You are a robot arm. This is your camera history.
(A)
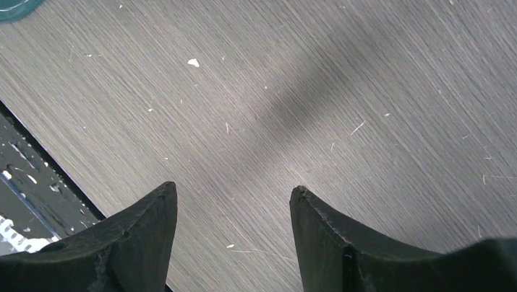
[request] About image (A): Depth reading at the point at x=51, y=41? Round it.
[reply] about 29 cm
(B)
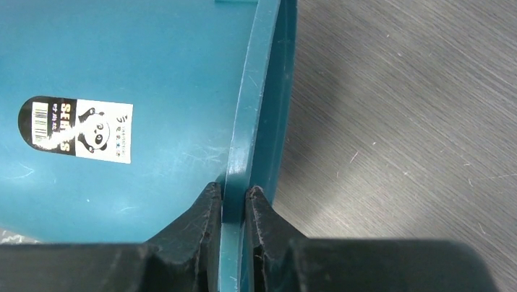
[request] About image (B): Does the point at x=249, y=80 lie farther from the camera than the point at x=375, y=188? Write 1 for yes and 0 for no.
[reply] 0
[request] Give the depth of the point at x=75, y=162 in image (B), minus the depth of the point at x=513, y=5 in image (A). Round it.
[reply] -8 cm
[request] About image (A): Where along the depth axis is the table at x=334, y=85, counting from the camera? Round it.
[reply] about 26 cm
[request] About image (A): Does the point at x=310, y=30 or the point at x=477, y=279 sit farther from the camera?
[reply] the point at x=310, y=30
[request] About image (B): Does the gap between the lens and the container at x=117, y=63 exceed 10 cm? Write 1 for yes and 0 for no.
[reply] 1
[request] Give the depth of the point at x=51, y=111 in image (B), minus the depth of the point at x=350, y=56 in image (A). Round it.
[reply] -11 cm
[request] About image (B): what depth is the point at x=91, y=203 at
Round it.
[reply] about 16 cm
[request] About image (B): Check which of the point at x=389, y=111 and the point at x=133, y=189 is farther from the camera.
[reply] the point at x=389, y=111
